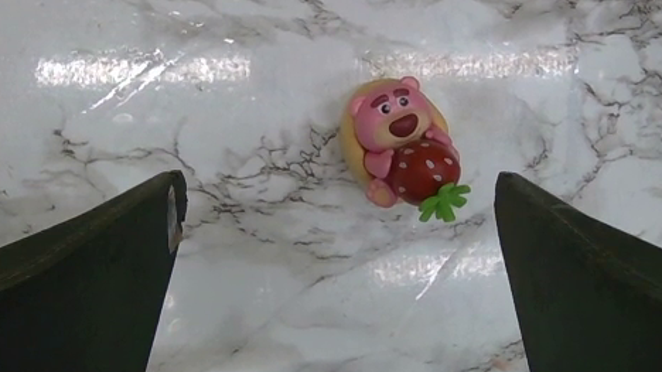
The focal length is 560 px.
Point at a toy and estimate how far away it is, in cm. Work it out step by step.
Location: (393, 128)
Endpoints: (373, 80), (424, 220)
Apparent span = sqrt((424 - 373)^2 + (220 - 80)^2) = 149 px
True span: about 7.0 cm
Distance = focal length * true span / apparent span = 560 * 7.0 / 149 = 26.3 cm
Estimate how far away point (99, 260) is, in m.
0.103
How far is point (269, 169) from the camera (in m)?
0.276
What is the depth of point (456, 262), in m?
0.297
